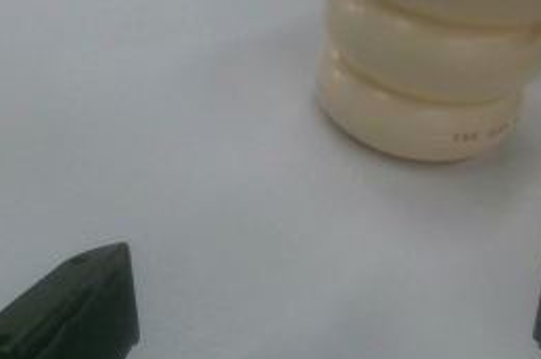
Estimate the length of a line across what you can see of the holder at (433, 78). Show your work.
Physical span ≈ 9.7 cm
Edges: (316, 73), (539, 73)
Span in the image = 539 - 316 = 223 px
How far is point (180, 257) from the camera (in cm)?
16.8
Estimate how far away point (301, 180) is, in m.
0.201
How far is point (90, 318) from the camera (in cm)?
7.2
